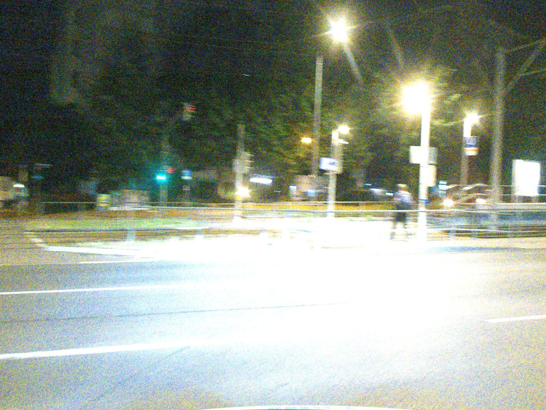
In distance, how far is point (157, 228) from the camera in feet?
68.9

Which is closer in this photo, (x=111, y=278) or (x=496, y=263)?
(x=111, y=278)

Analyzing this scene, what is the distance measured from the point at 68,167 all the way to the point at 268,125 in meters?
16.2

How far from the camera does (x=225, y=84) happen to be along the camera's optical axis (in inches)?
1780

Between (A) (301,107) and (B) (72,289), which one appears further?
(A) (301,107)

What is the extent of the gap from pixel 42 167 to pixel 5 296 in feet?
128

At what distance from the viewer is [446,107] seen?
3848 centimetres

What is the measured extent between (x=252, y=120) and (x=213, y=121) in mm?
3296

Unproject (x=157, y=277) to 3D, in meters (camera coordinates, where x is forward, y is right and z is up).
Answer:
(9.48, -1.98, -1.19)

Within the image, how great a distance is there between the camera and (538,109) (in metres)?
42.8

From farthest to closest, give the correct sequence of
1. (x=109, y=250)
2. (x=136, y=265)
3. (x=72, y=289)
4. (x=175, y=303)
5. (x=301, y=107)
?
(x=301, y=107), (x=109, y=250), (x=136, y=265), (x=72, y=289), (x=175, y=303)

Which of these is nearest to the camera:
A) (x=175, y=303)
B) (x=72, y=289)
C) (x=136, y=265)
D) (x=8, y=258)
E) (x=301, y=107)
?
(x=175, y=303)

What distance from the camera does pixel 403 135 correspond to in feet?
133

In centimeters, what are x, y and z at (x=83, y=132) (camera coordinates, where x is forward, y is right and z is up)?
(4465, -1528, 556)

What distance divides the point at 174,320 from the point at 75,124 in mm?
41621

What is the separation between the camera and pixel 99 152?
42929 millimetres

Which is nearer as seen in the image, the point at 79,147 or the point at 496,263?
the point at 496,263

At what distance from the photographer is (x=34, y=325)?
6147 millimetres

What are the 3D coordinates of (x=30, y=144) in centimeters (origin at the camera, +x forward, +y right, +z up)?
(4390, -1915, 454)

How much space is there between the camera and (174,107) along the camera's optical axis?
4414cm

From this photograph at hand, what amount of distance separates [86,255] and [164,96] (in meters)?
34.1

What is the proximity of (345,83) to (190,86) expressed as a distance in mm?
12345

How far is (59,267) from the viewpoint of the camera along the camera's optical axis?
34.3 ft
